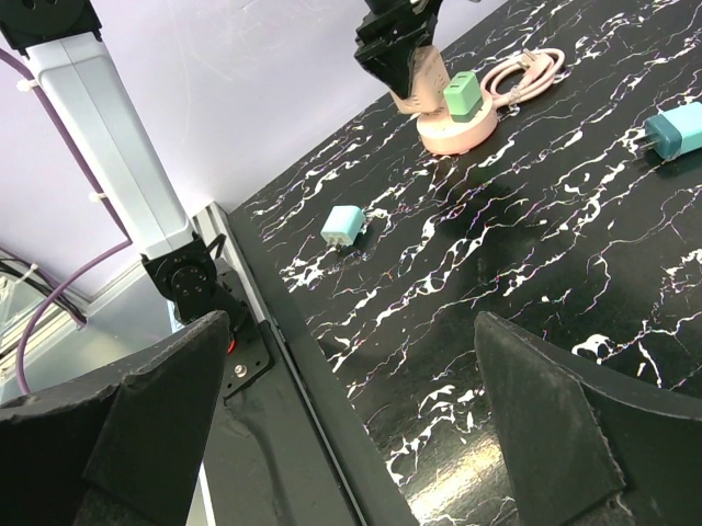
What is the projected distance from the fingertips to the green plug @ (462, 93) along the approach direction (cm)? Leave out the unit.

39.3

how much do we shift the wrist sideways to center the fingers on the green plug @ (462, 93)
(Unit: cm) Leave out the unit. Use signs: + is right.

12.8

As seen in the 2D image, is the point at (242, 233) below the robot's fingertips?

no

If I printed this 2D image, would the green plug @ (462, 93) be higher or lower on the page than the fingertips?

higher

